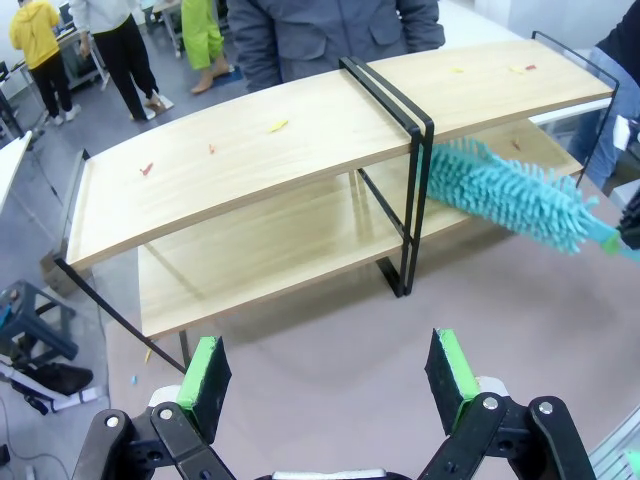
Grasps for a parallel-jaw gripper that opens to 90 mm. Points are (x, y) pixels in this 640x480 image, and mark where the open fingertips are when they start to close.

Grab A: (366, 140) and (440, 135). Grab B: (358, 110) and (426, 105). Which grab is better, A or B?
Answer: B

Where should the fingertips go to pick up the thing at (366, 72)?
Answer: [[356, 100], [411, 95]]

